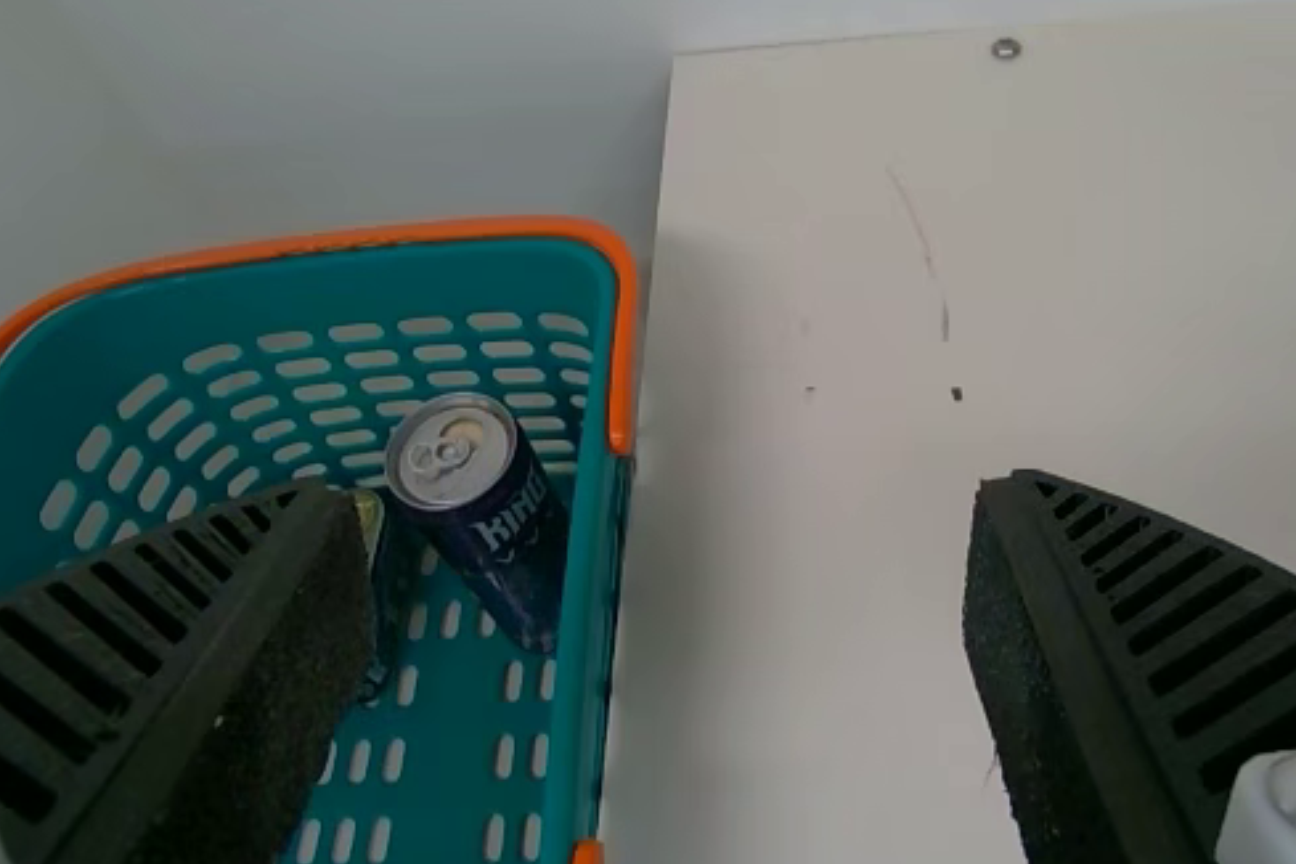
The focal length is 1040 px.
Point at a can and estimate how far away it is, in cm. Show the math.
Position in the image: (467, 481)
Opposite edges: (446, 559), (548, 482)
Apparent size = √((548 - 446)² + (559 - 482)²) = 128 px
Real size ≈ 5.1 cm
Distance = focal length × real size / apparent size = 1040 × 5.1 / 128 = 41.4 cm
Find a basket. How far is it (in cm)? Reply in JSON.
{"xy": [162, 388], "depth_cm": 47.7}
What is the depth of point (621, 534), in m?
0.38
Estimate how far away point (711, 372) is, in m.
0.43
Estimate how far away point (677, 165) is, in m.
0.50
